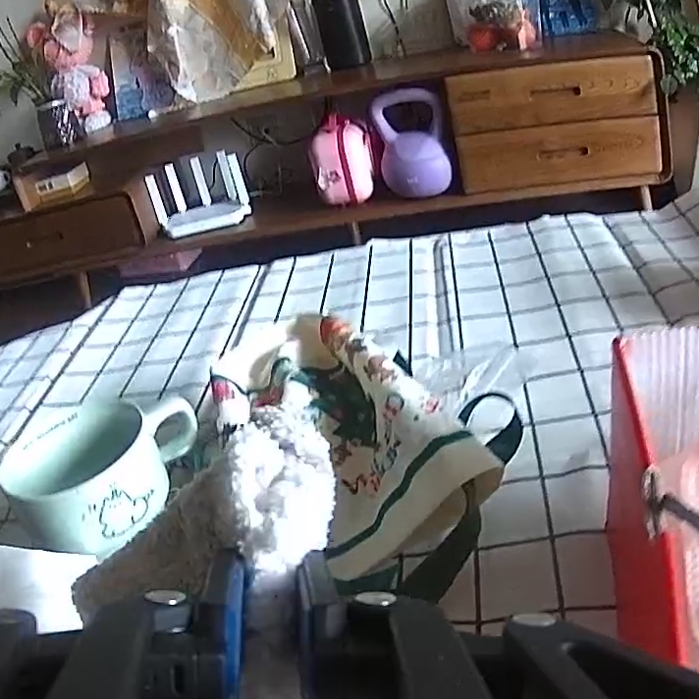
1. What's the actual width across the pink case? Reply in plain English.
The width across the pink case works out to 0.16 metres.
2. At what distance from the camera does the purple kettlebell appear? Reply in plain English.
Seen from the camera, the purple kettlebell lies at a depth of 1.69 metres.
3. Let me know the depth of the wooden sideboard at x=562, y=117. Reply in plain English.
Measured from the camera, the wooden sideboard at x=562, y=117 is 1.52 metres away.
4. which one is more distant the fluffy grey-white cloth or the pink case
Reply in plain English.
As for the fluffy grey-white cloth and the pink case, the farther away is the pink case.
